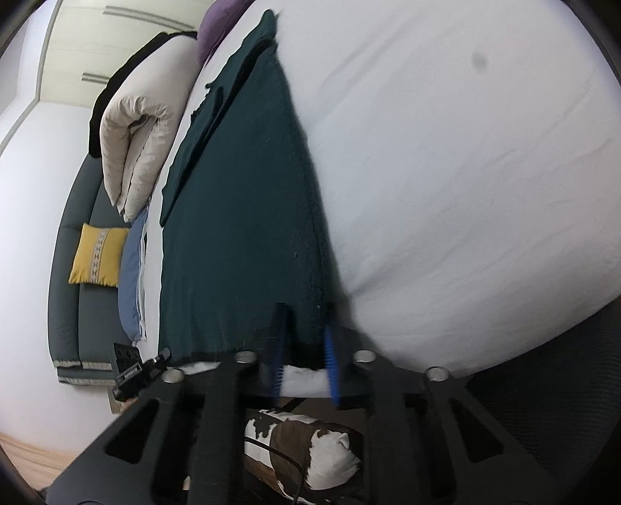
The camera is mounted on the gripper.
Operator: Is a yellow cushion visible? (Y/N)
Robot: Y
Operator: So how far away from us is the folded cream duvet in this picture?
Robot: 33.4 in
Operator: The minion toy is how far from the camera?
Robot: not in the image
Operator: How far from the camera would you say pixel <165, 114> is?
Robot: 27.0 in
